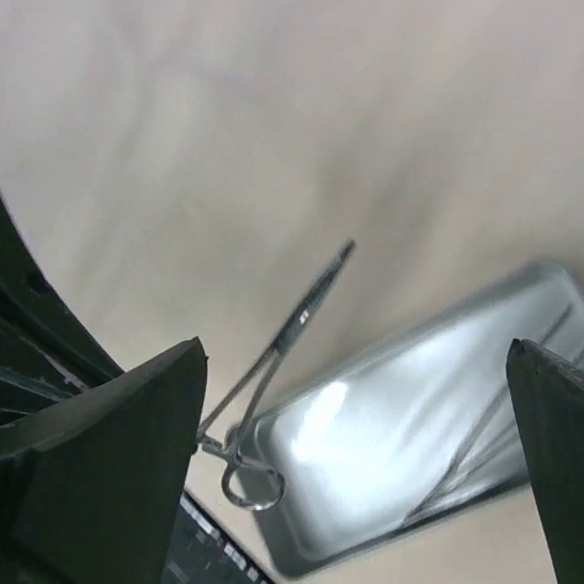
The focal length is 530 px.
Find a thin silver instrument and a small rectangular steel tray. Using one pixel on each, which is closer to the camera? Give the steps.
Thin silver instrument: pixel (227, 451), depth ≈ 31.9 cm
Small rectangular steel tray: pixel (361, 441), depth ≈ 29.0 cm
Comparison: 29.0 < 31.9
Closer: small rectangular steel tray
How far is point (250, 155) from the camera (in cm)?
32.6
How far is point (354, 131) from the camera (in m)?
0.301
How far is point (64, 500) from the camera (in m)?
0.078
